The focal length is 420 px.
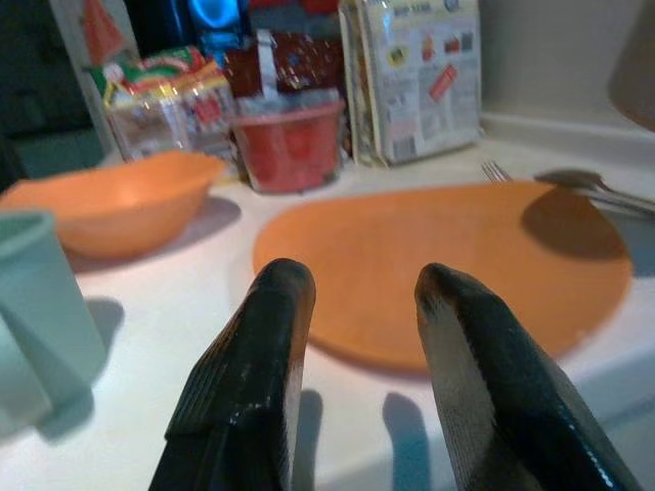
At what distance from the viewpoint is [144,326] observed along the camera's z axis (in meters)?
0.246

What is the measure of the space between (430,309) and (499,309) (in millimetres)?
21

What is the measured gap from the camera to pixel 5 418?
16.6 centimetres

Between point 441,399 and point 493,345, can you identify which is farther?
point 441,399

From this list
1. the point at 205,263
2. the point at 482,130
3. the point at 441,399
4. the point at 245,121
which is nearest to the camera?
the point at 441,399

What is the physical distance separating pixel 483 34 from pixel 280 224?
37.8 cm

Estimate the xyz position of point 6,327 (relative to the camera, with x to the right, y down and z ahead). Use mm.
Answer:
(-121, 30, 153)

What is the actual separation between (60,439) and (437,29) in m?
0.475

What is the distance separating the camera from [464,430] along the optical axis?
73 mm

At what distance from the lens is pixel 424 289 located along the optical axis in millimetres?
99

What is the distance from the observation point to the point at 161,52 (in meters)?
0.566

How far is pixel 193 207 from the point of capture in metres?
0.341

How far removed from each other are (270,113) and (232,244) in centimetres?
23.7

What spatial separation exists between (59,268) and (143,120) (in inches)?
12.84

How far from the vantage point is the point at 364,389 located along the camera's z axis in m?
0.178

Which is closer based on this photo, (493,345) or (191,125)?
(493,345)

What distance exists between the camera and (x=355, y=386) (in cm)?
18.0

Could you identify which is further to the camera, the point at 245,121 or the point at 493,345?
the point at 245,121

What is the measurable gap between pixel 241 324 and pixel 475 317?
0.041 meters

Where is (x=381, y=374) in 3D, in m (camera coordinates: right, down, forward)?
(0.022, 0.057, 0.183)

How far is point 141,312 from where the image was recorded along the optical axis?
26.2 cm

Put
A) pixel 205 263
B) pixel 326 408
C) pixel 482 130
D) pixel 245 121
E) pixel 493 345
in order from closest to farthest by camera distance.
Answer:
pixel 493 345, pixel 326 408, pixel 205 263, pixel 245 121, pixel 482 130

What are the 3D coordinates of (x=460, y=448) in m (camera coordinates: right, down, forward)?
(0.024, 0.038, 0.077)
